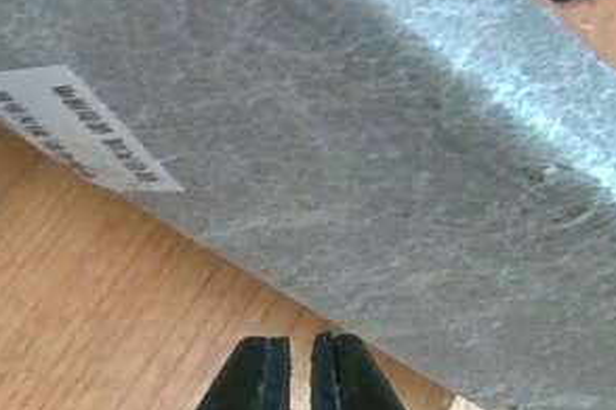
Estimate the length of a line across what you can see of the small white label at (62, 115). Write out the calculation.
Physical size ≈ 2.7 cm
Edges: (4, 72), (168, 192)
Size in pixels = sqrt((168 - 4)^2 + (192 - 72)^2) = 203 px
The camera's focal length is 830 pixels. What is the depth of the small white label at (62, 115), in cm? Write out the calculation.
Distance from the camera = focal length * physical size / size in pixels = 830 * 2.7 / 203 = 11.0 cm
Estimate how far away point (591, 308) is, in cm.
9.9
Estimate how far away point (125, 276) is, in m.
0.14
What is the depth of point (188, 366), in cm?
14.2
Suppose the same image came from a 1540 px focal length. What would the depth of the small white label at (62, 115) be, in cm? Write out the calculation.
Distance from the camera = focal length * physical size / size in pixels = 1540 * 2.7 / 203 = 20.5 cm
